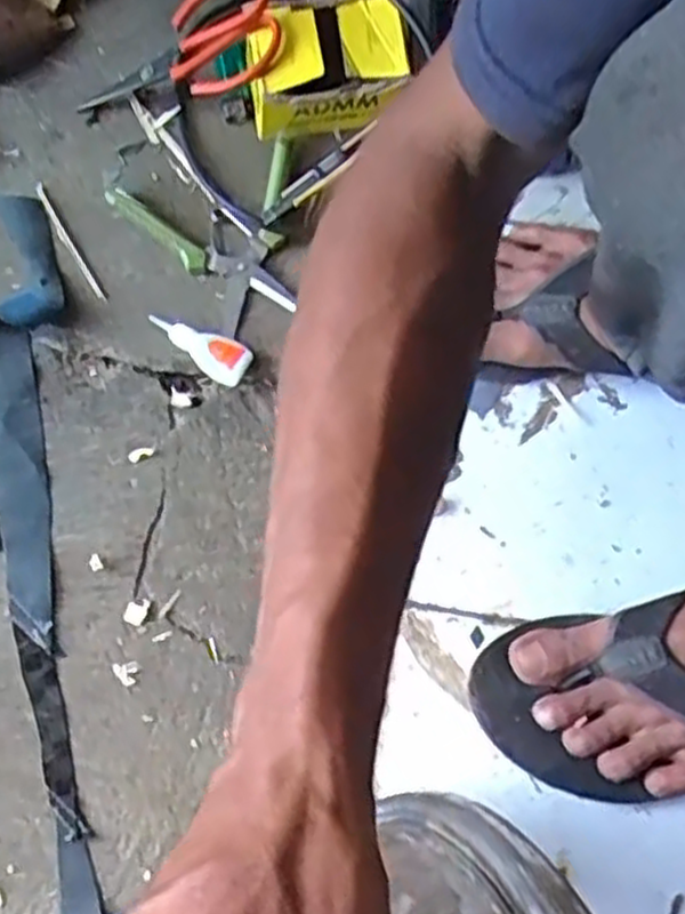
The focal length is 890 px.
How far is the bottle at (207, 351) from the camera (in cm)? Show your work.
Endpoints: (148, 316), (249, 367)
True span ~ 8.3 cm
Span in the image = sqrt((249 - 148)**2 + (367 - 316)**2) = 113 px
Distance = focal length * true span / span in the image = 890 * 8.3 / 113 = 65.4 cm
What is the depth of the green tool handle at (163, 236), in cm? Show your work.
Endpoints: (109, 186), (207, 270)
True span ~ 9.9 cm
Span in the image = sqrt((207 - 109)**2 + (270 - 186)**2) = 129 px
Distance = focal length * true span / span in the image = 890 * 9.9 / 129 = 68.3 cm
